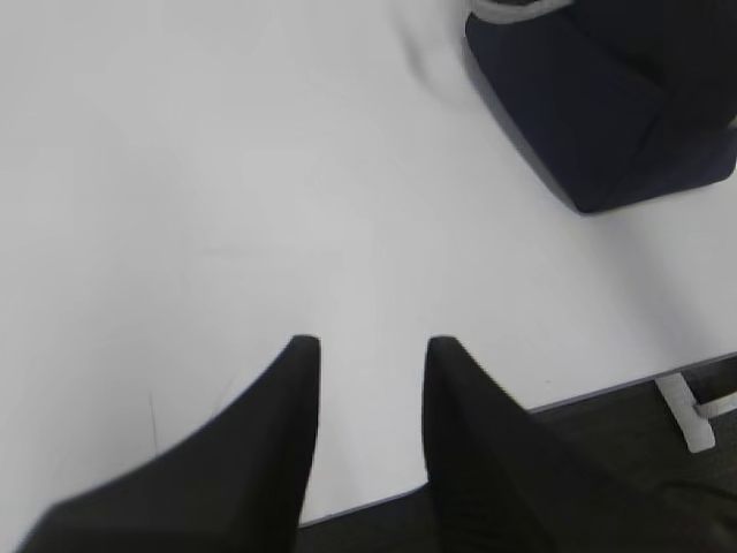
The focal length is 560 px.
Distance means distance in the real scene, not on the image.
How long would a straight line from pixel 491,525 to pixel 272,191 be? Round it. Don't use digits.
Forty centimetres.
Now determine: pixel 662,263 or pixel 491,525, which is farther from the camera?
Pixel 662,263.
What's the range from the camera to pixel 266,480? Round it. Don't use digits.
Seven centimetres.
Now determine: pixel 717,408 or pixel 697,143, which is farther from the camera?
Pixel 717,408.
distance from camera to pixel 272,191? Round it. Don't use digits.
Forty-five centimetres.
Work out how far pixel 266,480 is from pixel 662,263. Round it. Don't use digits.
Forty-six centimetres.
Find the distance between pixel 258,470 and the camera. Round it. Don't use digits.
Seven centimetres.
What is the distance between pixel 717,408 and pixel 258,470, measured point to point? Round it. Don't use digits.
One hundred thirty-six centimetres.
